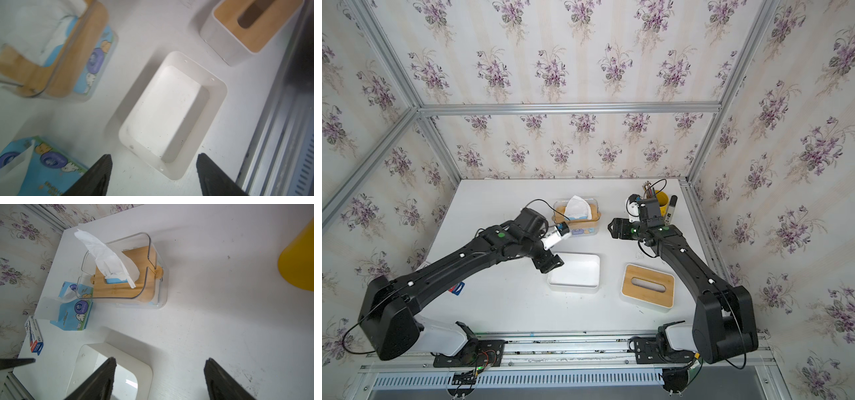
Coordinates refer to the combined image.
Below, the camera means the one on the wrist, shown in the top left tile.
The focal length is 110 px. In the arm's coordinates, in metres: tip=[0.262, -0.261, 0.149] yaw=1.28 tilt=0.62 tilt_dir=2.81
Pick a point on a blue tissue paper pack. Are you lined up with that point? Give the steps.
Blue tissue paper pack: pixel (42, 161)
Going straight down, the gripper lands at: (153, 132)
Gap right in the image ≈ -0.180 m
Gap up in the image ≈ -0.034 m
Image right, in the arm's axes = (cos(yaw), sin(yaw)) = (cos(1.28), sin(1.28)) = (0.287, 0.958)
Image up, in the arm's axes = (-sin(yaw), cos(yaw)) = (-0.958, 0.287)
Move = gap right * image right + gap up * image up = -0.180 * (0.287, 0.958) + (-0.034) * (-0.958, 0.287) = (-0.019, -0.182) m
New position = tip + move = (0.262, -0.261) + (-0.019, -0.182) = (0.243, -0.443) m
Distance to move = sqrt((-0.019)^2 + (-0.182)^2) = 0.183 m
Lined up (within 0.02 m)? 0.183 >= 0.02, so no
